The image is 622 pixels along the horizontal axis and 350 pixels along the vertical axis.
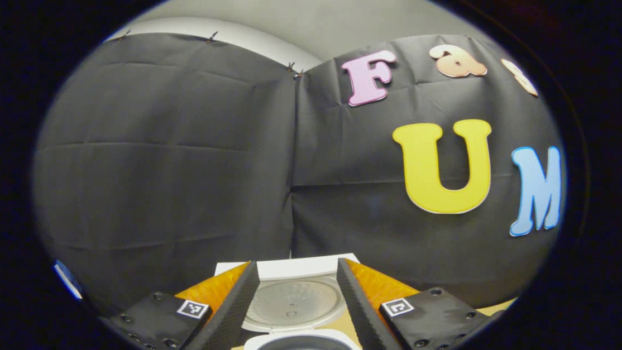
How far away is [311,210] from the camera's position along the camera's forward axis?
32.51 inches

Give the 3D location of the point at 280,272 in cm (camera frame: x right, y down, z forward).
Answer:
(-4.3, 15.9, 21.8)

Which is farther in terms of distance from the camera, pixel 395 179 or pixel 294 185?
pixel 294 185

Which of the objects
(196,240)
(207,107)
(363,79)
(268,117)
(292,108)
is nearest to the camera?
(196,240)

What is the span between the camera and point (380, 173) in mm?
629

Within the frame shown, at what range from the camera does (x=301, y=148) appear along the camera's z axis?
2.959 ft

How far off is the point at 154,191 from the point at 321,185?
0.70m

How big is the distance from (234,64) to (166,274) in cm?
117.3

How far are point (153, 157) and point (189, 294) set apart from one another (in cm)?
65.4

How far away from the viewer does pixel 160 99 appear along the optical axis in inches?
18.12

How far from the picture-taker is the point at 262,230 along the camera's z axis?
0.73 metres

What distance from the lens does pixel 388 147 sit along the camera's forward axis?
0.61 m

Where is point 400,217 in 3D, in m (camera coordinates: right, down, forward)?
(0.320, 0.167, 0.561)

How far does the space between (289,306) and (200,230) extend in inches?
19.69

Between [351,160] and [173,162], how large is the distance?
70.4cm

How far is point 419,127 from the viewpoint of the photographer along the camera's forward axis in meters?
0.53

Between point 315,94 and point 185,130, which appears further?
point 315,94

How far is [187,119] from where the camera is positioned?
0.56 metres

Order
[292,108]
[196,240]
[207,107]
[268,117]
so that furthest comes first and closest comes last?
1. [292,108]
2. [268,117]
3. [207,107]
4. [196,240]

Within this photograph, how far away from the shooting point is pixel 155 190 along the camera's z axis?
456 mm

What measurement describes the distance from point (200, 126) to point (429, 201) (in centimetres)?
91.2

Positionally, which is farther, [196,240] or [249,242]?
[249,242]

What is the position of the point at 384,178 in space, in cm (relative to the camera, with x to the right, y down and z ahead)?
(27.2, 1.1, 61.5)
